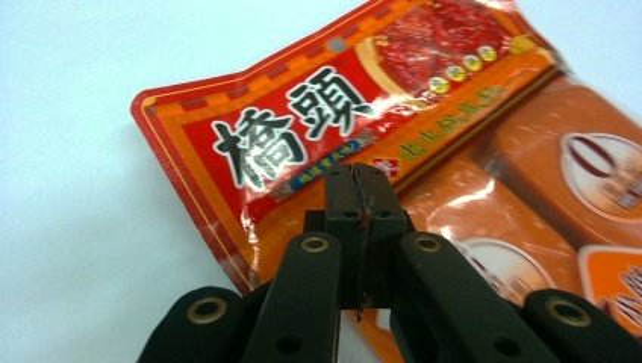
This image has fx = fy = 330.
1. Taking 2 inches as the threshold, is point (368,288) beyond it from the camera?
Yes.
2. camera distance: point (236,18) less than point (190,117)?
No.
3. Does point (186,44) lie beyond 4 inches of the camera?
Yes.
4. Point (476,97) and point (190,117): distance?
Going straight from point (476,97) to point (190,117) covers 4.9 inches.
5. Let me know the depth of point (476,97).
From where the picture was taken, point (476,97) is about 5.8 inches away.
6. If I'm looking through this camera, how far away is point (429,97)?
In this image, the depth of point (429,97) is roughly 5.6 inches.
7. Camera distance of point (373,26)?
Point (373,26) appears at a camera distance of 6.1 inches.
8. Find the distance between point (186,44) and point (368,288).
Point (186,44) and point (368,288) sit about 5.7 inches from each other.
